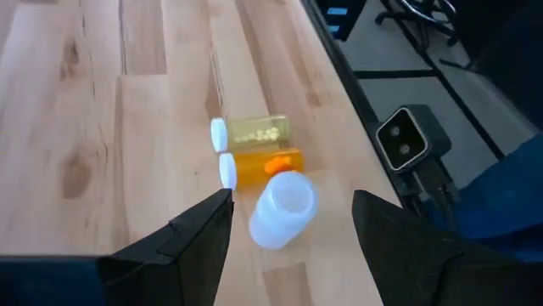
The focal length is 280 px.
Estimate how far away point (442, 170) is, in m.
0.220
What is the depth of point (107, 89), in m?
0.242
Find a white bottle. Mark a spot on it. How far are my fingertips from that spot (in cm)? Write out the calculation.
Where the fingertips would meet: pixel (298, 203), depth ≈ 11.0 cm
White bottle: pixel (280, 216), depth ≈ 15.4 cm
Ahead = object depth - fingertip depth = 15.4 - 11.0 = 4.4 cm
Right of the fingertips ≈ -0.6 cm
Down from the fingertips ≈ 1.5 cm
Distance = √(ahead² + right² + down²) = √(4.4² + (-0.6)² + 1.5²) = 4.7 cm
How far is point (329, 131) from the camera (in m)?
0.271
